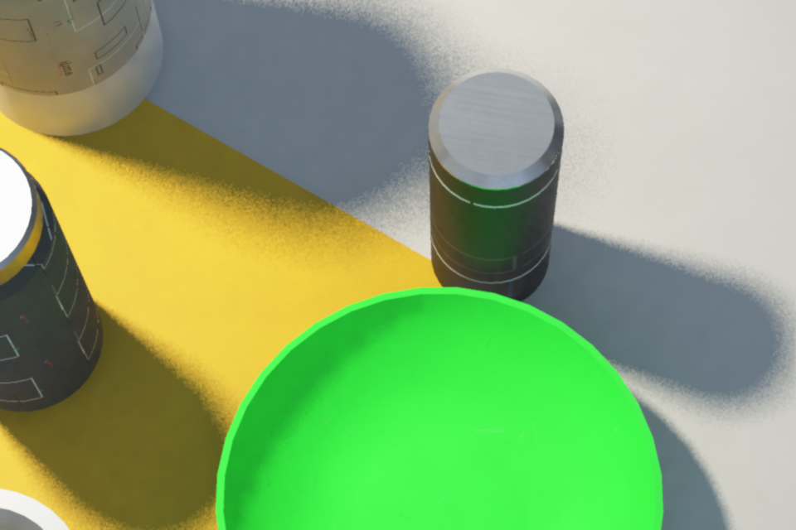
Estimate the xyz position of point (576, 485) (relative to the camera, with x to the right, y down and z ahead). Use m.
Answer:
(0.076, 0.094, 0.831)

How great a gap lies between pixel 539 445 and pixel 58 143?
266mm

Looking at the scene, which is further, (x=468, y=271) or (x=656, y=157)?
(x=656, y=157)

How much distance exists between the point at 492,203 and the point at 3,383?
0.221 meters

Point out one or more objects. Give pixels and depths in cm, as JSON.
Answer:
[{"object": "can", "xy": [493, 181], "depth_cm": 75.4}]

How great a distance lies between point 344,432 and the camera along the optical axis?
2.774 feet

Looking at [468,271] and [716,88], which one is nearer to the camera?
[468,271]

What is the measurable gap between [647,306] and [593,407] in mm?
69

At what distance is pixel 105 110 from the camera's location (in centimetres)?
90.2

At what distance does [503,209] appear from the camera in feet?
2.535

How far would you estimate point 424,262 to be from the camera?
0.885 m

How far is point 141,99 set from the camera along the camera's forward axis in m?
0.919

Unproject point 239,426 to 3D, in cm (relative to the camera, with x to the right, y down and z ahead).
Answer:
(-6.6, 6.7, 81.1)

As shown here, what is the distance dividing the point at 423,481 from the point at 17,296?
0.648ft

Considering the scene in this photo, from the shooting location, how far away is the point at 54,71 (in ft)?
2.814

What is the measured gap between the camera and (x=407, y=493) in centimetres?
83.8

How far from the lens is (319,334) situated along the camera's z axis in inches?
32.64
